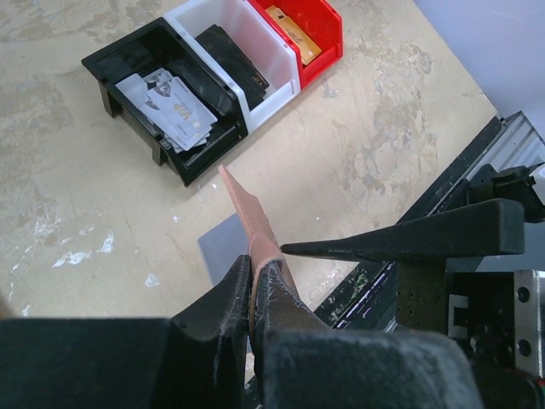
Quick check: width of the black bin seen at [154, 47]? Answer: 12.5 centimeters
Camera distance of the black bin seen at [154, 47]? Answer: 44.5 centimeters
